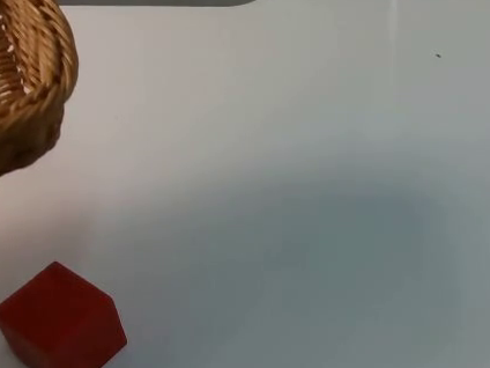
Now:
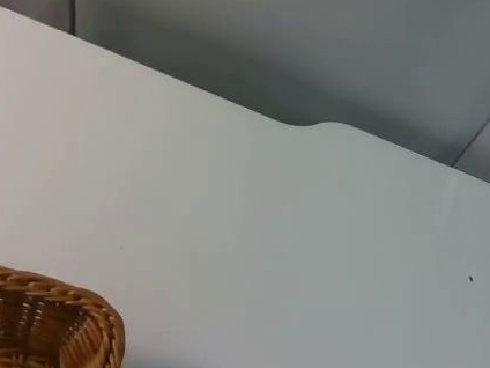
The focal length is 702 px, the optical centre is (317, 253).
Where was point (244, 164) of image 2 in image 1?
[203, 40]
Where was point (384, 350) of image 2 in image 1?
[377, 119]
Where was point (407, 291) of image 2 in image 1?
[382, 77]
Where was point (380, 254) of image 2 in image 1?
[348, 61]
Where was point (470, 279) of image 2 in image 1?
[438, 54]
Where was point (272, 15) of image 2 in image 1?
out of view
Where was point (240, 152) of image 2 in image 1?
[196, 33]
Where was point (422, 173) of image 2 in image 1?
[364, 1]
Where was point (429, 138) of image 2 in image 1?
out of view
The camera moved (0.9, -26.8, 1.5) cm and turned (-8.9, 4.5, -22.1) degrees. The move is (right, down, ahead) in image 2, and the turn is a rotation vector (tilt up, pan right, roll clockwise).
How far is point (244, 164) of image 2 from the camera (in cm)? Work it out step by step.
Same point in image 1: (203, 40)
Lens distortion: small
With the camera's turn undone = (203, 40) rotated by (8.9, -4.5, 22.1) degrees = (255, -128)
Disparity in y = -128 - 164 = -292 px
Pixels from centre = -128 - 253 = -381 px
Depth = (focal length * move down - pixels from centre * move ahead) / disparity = (702 * (-26.8) - (-381) * 1.5) / (-292) = (-18813.6 - (-571.5)) / (-292) = -18242.1 / (-292) = 62.5 cm
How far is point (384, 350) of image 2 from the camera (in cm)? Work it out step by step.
Same point in image 1: (377, 119)
Lens distortion: small
With the camera's turn undone = (377, 119) rotated by (8.9, -4.5, 22.1) degrees = (393, 29)
Disparity in y = 29 - 350 = -321 px
Pixels from centre = 29 - 253 = -224 px
Depth = (focal length * move down - pixels from centre * move ahead) / disparity = (702 * (-26.8) - (-224) * 1.5) / (-321) = (-18813.6 - (-336)) / (-321) = -18477.6 / (-321) = 57.6 cm
